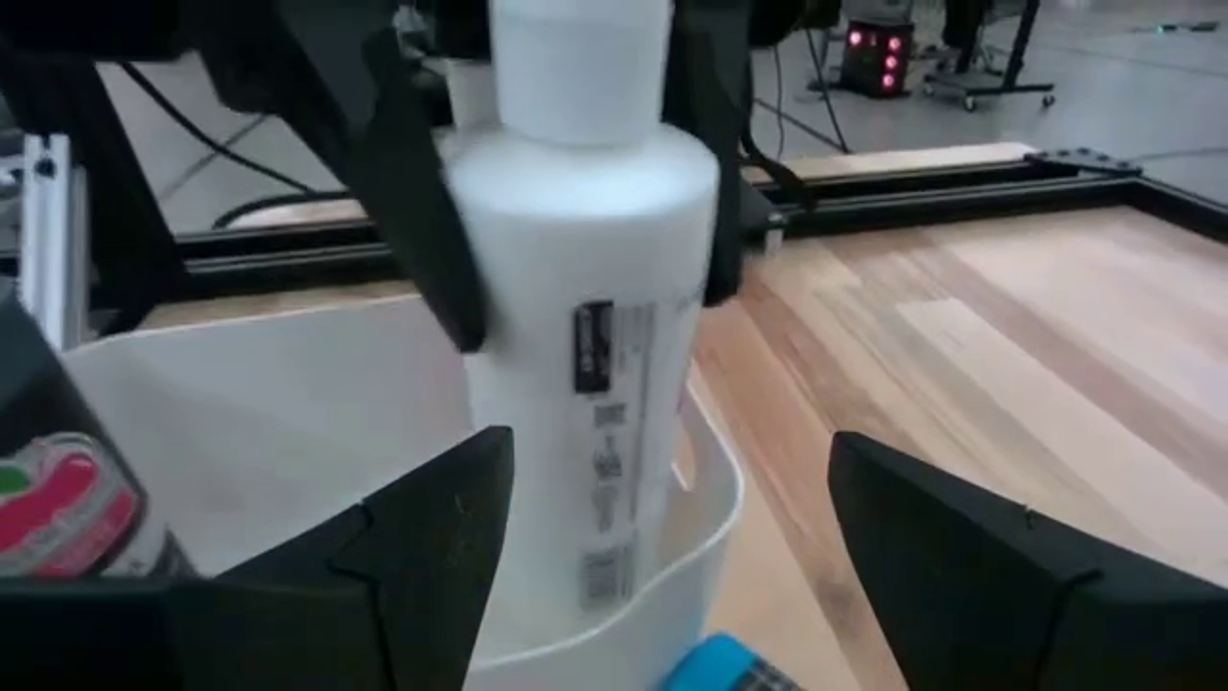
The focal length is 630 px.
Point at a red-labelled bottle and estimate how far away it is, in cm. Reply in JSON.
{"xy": [77, 503], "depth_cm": 12.2}
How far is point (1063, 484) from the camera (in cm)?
25.3
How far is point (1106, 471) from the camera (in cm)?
25.8
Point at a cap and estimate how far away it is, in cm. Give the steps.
Location: (578, 60)
Endpoints: (495, 72), (664, 72)
Apparent size = 664 − 495 = 169 px
Actual size ≈ 2.7 cm
Distance from the camera = focal length × actual size ÷ apparent size = 630 × 2.7 ÷ 169 = 10.1 cm
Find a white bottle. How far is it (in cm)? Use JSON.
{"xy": [578, 327], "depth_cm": 10.5}
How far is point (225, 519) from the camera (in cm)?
24.5
